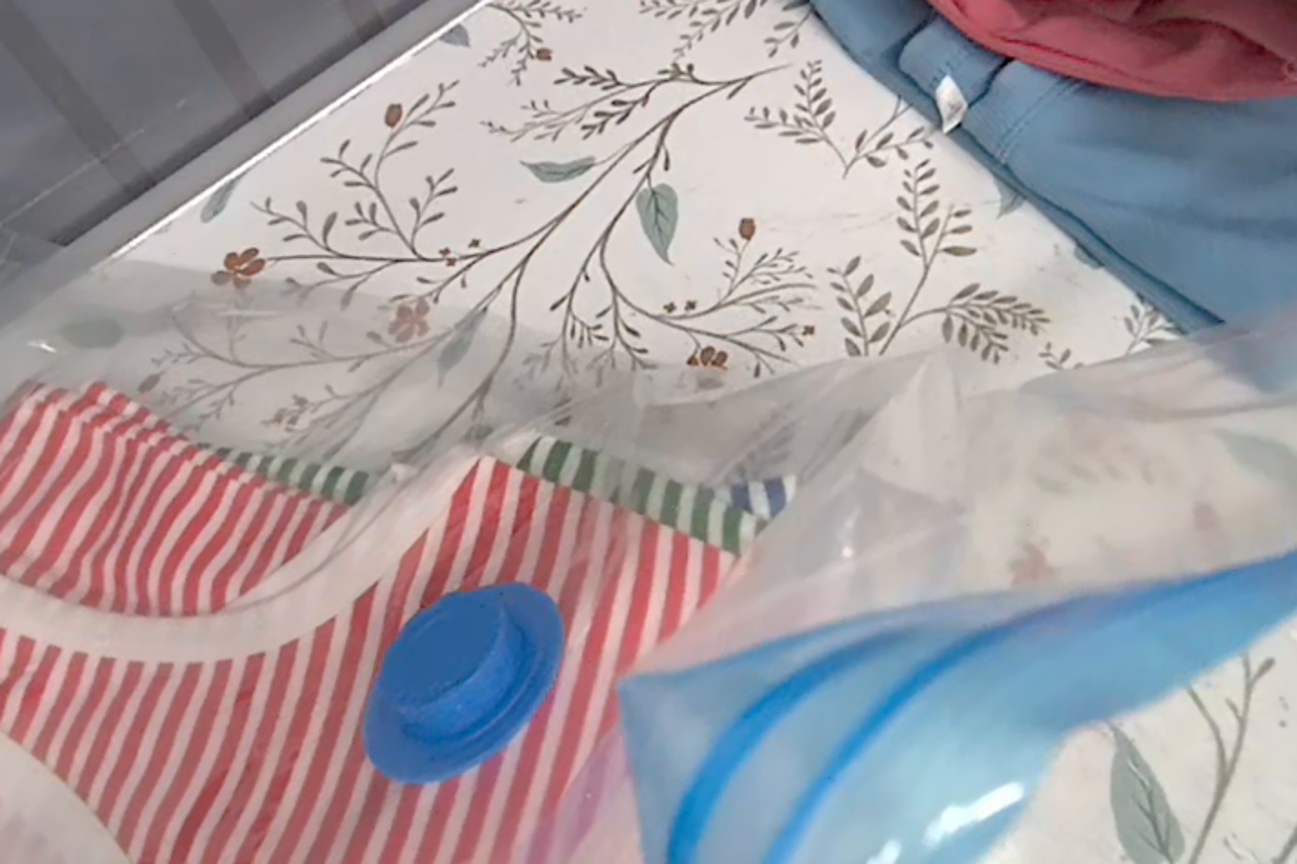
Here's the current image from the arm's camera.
Is there a folded blue garment in view?
Yep

Test: the round blue valve cap width greater than 7 cm? If something is missing from the image, reply 'absent'.
Nope

